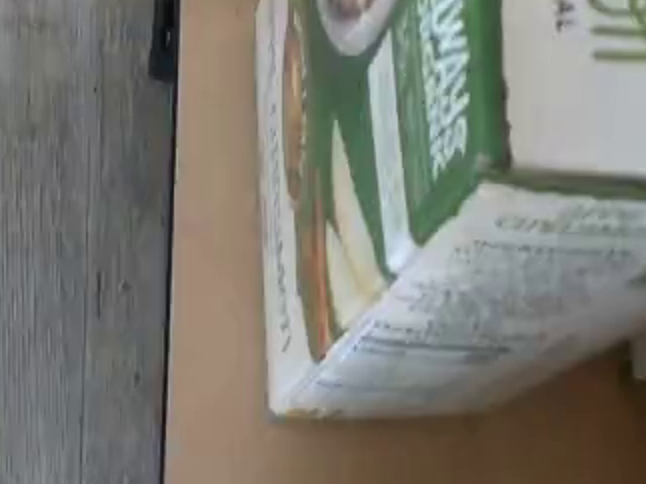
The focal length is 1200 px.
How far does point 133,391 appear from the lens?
1.390ft

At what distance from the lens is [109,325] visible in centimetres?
43.0

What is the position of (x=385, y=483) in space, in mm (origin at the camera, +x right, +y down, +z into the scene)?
(18, 70, 346)

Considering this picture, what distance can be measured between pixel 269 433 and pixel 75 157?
6.07 inches

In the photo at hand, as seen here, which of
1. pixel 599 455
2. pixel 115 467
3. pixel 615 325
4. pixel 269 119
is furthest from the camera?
pixel 115 467

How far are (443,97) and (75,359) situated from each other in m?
0.28

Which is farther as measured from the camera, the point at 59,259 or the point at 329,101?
the point at 59,259

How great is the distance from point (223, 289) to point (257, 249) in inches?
0.65

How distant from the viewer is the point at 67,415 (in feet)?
1.37

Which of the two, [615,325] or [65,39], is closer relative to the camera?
[615,325]

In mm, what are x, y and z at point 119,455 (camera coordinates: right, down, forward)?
(-71, 74, 416)

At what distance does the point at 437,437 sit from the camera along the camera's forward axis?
353mm

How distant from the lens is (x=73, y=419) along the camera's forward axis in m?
0.42

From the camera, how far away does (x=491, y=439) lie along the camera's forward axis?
0.35 meters

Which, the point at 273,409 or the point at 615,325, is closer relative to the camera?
the point at 615,325

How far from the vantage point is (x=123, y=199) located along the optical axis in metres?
0.45

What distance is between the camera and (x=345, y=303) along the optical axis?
23.9cm

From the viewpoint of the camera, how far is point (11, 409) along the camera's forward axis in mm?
415

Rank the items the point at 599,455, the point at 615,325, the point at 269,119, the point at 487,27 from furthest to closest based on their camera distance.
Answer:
the point at 599,455
the point at 269,119
the point at 615,325
the point at 487,27

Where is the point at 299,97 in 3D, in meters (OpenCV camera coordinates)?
(-0.006, -0.033, 0.283)

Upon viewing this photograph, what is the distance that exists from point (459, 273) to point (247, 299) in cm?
16.7

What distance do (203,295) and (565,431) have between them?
4.56 inches

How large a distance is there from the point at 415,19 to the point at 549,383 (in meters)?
0.20
